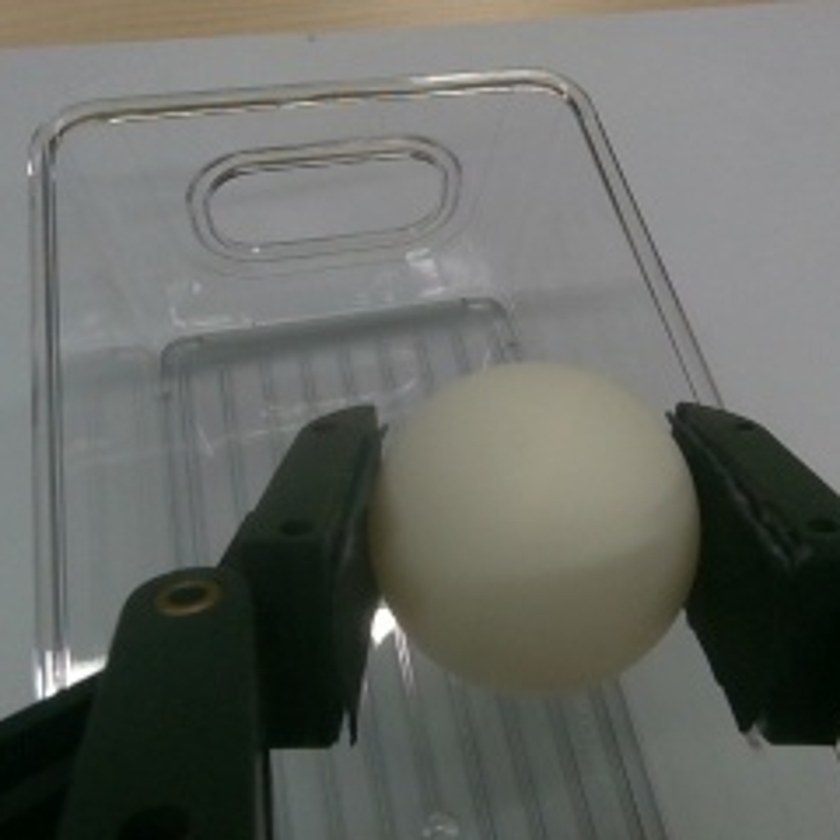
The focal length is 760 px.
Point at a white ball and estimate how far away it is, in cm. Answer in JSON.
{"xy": [537, 505], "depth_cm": 8.3}
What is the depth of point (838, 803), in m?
0.17
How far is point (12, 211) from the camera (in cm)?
20.9
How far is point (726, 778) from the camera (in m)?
0.17
